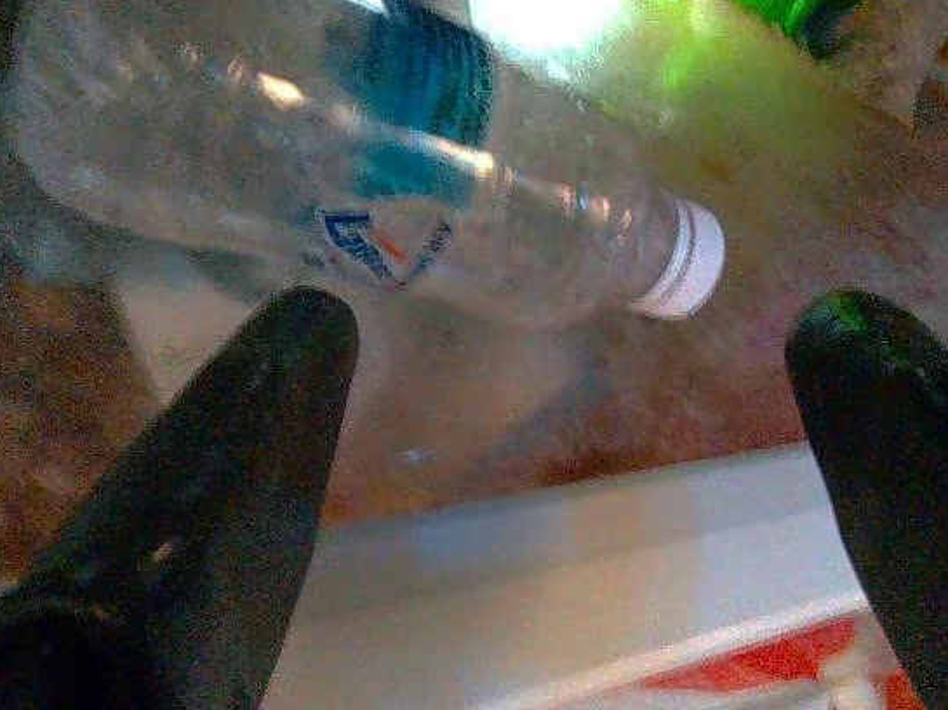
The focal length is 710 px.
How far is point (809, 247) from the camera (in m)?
0.244
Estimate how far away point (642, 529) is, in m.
0.138
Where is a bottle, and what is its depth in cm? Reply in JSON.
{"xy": [220, 93], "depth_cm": 11.1}
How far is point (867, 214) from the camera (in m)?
0.270
